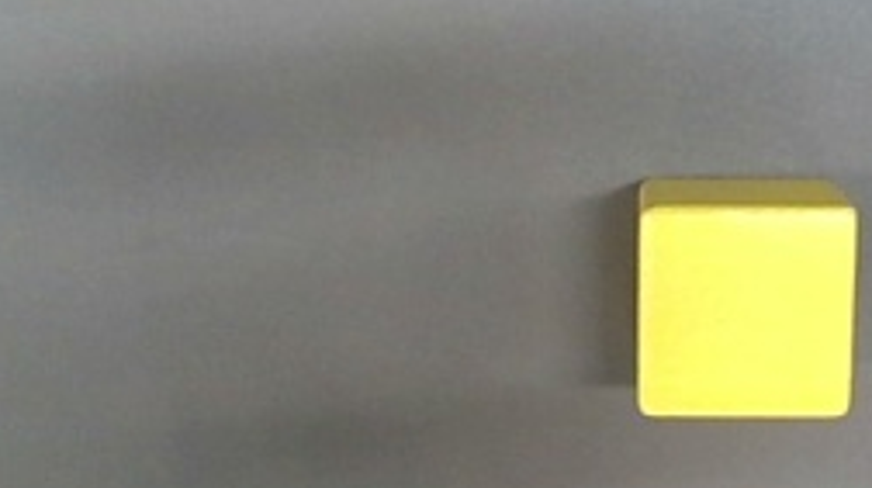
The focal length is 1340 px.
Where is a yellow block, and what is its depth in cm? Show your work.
Position in the image: (745, 333)
Opposite edges: (641, 299), (852, 299)
Span in the image = 852 - 641 = 211 px
Actual span ≈ 4.8 cm
Distance from the camera = focal length · actual span / span in the image = 1340 · 4.8 / 211 = 30.5 cm
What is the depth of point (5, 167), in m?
0.348
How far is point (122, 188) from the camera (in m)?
0.349
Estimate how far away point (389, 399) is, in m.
0.361
